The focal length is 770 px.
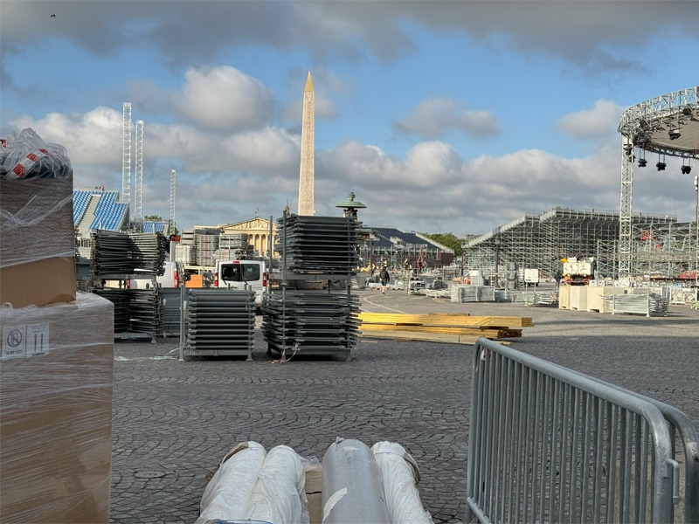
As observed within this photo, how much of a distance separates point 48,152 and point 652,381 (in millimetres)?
9768

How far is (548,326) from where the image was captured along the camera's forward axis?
23766 millimetres

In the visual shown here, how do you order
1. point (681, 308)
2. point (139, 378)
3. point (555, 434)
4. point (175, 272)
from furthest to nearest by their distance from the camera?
1. point (681, 308)
2. point (175, 272)
3. point (139, 378)
4. point (555, 434)

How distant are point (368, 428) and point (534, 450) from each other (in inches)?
153

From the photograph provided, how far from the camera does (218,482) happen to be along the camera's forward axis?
4.84 metres

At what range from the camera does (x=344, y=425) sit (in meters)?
7.76

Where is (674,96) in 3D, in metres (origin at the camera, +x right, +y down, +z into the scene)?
(16.05, -8.16, 38.19)

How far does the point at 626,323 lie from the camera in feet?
83.6

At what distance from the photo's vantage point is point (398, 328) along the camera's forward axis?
737 inches

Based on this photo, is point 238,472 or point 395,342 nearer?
point 238,472

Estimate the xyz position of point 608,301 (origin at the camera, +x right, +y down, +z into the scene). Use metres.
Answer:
(10.74, 1.65, 32.09)

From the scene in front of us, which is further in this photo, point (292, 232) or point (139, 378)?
point (292, 232)

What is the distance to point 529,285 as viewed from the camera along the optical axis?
79.2 m

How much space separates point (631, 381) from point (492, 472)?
7.53 m

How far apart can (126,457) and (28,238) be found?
3.01 metres

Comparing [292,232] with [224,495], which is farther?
[292,232]

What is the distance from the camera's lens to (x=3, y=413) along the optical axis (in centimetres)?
355

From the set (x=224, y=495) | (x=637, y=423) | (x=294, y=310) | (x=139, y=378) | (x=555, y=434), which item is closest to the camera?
(x=637, y=423)

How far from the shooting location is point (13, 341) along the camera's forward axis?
11.8 ft

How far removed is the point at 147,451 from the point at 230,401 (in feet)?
8.52

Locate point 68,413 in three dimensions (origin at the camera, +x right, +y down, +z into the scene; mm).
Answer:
(-1396, 754, 3850)

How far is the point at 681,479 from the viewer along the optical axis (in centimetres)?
305

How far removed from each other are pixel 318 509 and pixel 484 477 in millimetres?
1040
